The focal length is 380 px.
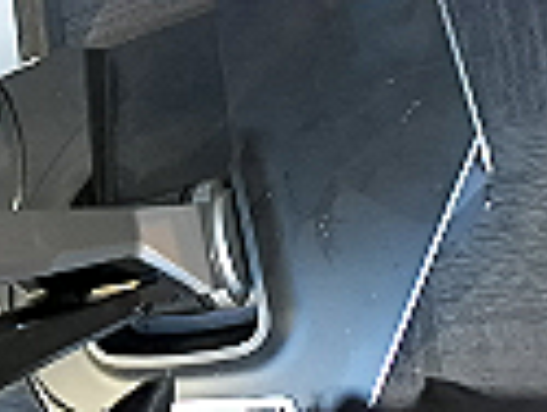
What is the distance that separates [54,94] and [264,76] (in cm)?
29.5

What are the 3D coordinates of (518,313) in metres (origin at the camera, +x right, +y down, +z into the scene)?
(0.377, 0.166, 0.633)

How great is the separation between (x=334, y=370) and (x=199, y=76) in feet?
1.24

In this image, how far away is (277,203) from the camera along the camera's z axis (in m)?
0.41

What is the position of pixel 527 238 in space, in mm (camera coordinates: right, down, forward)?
(387, 51, 630)

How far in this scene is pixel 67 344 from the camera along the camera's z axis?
0.18 m

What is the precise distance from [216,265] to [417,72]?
0.27 meters

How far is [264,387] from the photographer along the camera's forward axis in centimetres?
38.7

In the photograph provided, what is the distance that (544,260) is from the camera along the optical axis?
0.63 meters

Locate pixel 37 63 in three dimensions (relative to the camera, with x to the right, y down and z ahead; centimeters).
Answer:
(-33.4, -20.2, 50.6)

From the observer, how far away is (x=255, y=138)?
1.386 feet

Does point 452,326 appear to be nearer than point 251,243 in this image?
No

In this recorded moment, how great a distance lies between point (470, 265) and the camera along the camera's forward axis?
25.45 inches

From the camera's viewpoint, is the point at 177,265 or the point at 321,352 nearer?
the point at 177,265

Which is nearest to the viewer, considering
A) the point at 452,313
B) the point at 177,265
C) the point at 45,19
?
the point at 177,265

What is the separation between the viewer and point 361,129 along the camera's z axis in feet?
1.31

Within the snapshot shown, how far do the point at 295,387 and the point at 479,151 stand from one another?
11.28 inches

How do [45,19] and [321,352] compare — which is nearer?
[321,352]

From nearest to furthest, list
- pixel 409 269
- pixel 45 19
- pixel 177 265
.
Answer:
pixel 177 265 < pixel 409 269 < pixel 45 19

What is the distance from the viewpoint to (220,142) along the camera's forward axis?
1.508 ft

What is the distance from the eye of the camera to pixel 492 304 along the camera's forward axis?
64.0 centimetres

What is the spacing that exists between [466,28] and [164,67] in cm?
48.2

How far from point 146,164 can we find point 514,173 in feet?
1.82
